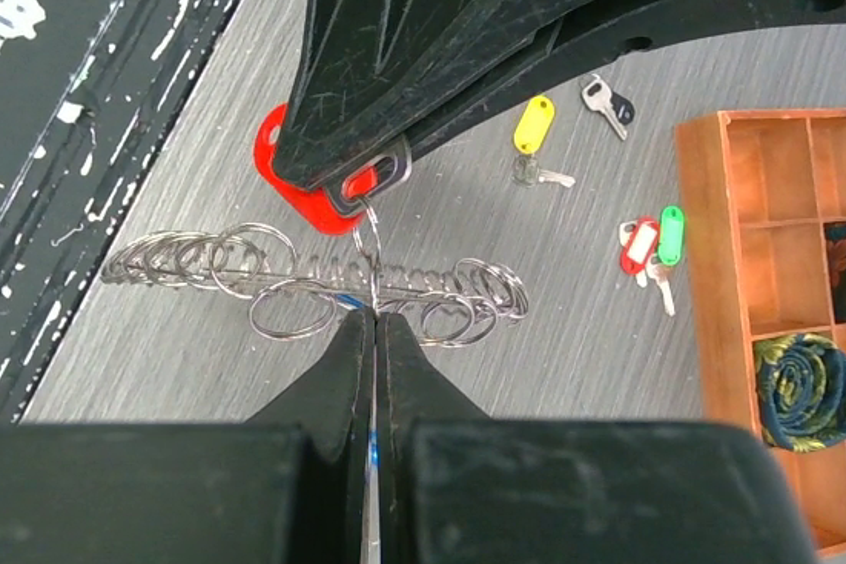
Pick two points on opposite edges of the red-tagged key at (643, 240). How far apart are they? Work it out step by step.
Real size ≈ 4.7 cm
Edges: (628, 273), (653, 220)
Size in pixels = sqrt((653 - 628)^2 + (273 - 220)^2) = 59 px
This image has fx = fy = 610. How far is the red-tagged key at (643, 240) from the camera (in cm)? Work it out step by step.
Depth = focal length * real size / size in pixels = 610 * 4.7 / 59 = 48.6 cm
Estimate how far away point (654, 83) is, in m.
0.494
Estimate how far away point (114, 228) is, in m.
0.375
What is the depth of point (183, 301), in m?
0.384
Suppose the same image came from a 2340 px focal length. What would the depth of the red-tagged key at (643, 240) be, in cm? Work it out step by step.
Depth = focal length * real size / size in pixels = 2340 * 4.7 / 59 = 186.4 cm
